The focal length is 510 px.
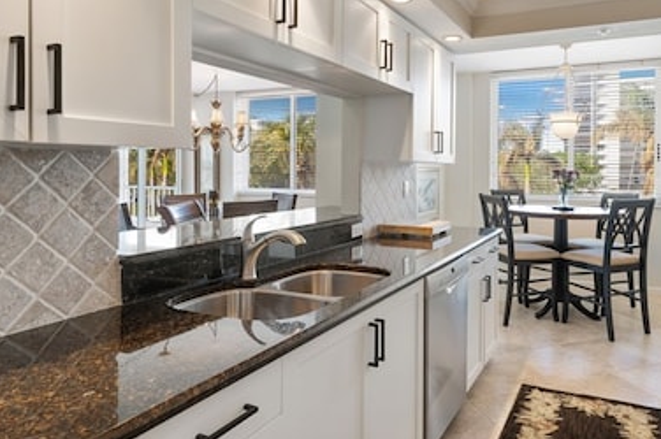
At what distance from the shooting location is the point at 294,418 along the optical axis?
53.0 inches

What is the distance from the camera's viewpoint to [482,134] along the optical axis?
5785mm

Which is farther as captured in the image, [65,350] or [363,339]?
[363,339]

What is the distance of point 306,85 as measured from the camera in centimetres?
266

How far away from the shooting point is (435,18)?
2.81 m

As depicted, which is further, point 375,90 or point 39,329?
point 375,90

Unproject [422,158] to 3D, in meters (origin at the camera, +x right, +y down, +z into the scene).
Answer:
(0.59, -0.39, 3.12)

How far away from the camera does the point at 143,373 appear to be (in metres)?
1.12

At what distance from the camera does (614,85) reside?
4.96m

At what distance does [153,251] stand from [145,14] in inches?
28.9

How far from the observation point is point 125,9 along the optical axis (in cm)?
131

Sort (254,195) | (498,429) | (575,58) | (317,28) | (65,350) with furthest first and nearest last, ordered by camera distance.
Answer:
1. (254,195)
2. (575,58)
3. (498,429)
4. (317,28)
5. (65,350)

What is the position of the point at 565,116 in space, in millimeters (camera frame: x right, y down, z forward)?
(2126, -932, 4265)

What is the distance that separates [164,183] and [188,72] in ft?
15.1

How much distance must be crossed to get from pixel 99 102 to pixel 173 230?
1.09 m

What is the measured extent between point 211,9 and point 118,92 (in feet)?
1.37

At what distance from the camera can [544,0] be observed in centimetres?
292

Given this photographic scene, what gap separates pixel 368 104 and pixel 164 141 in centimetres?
185

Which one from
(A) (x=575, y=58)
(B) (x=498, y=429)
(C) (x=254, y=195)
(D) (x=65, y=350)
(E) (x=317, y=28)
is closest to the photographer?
(D) (x=65, y=350)

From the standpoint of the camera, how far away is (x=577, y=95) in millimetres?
5146

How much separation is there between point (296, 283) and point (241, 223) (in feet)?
1.68

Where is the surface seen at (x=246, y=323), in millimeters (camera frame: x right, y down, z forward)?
(-208, 268, 1413)
